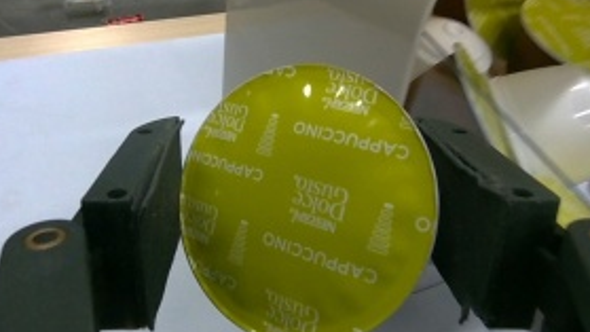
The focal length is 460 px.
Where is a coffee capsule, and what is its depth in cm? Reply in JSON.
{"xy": [309, 206], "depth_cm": 7.4}
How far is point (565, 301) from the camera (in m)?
0.063
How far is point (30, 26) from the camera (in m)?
1.791
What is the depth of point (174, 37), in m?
0.474
